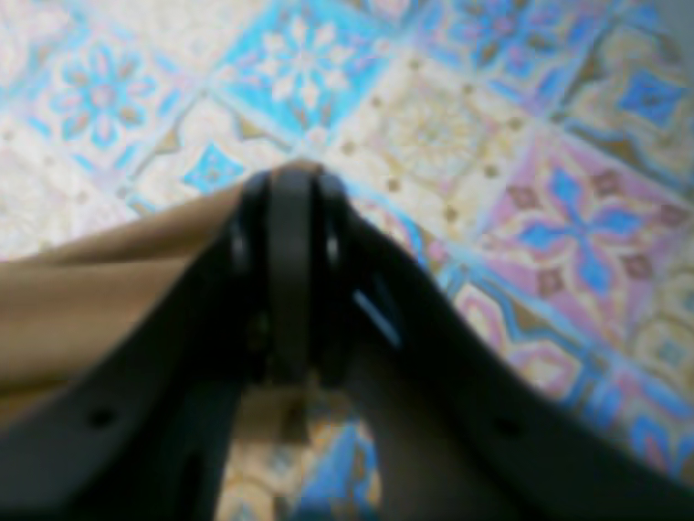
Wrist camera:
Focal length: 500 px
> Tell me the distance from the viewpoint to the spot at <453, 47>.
0.301m
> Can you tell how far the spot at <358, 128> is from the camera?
0.285m
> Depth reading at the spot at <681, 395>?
0.247m
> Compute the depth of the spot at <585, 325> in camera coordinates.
0.254m
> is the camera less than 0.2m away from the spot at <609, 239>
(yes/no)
No
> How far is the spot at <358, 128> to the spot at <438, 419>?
0.239m
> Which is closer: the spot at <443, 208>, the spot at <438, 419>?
The spot at <438, 419>
